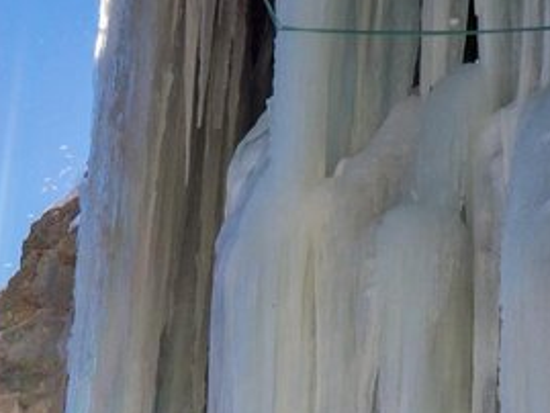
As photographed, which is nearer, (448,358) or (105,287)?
(448,358)

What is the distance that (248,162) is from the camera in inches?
341

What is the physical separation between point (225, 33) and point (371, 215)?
7.25 feet

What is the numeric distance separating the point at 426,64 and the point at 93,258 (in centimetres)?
221

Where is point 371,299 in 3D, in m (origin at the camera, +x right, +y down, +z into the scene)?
(0.36, 0.35, 7.40)

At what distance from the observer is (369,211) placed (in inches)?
302

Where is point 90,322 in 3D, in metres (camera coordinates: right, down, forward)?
(-0.86, 0.54, 9.30)

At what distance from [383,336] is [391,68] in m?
1.39

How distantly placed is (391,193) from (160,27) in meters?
2.13

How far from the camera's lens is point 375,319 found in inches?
290

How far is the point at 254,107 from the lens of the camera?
385 inches

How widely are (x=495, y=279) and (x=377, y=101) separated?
129 centimetres

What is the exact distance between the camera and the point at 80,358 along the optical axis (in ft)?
30.6

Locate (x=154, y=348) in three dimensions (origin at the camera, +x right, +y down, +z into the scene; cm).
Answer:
(-56, 66, 924)

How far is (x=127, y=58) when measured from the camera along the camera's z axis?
9.42 meters

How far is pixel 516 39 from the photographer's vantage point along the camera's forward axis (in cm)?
756

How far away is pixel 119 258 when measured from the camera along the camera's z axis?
9.28 meters

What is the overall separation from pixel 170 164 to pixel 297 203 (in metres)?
1.75

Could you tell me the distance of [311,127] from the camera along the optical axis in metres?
8.04

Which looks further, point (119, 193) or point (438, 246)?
point (119, 193)
